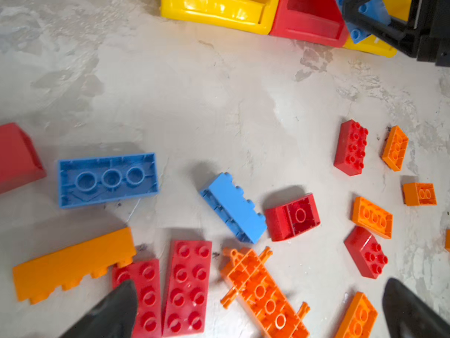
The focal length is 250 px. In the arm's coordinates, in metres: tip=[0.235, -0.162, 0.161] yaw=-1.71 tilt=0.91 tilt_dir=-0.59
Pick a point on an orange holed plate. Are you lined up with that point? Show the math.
Orange holed plate: pixel (266, 302)
Where the gripper would land if lowered straight down: (185, 261)
Error right in the picture: about 0.072 m
Error up in the picture: about -0.033 m
Picture right, in the arm's axes = (cos(yaw), sin(yaw)) = (cos(-1.71), sin(-1.71)) = (-0.139, -0.990)
Picture up, in the arm's axes = (-sin(yaw), cos(yaw)) = (0.990, -0.139)
Move = error right * picture right + error up * picture up = 0.072 * (-0.139, -0.990) + (-0.033) * (0.990, -0.139) = (-0.043, -0.067) m
Target = tip + move = (0.235, -0.162) + (-0.043, -0.067) = (0.192, -0.229) m
Length of the move = sqrt((-0.043)^2 + (-0.067)^2) = 0.080 m
Lined up (within 0.02 m)? 0.080 >= 0.02, so no
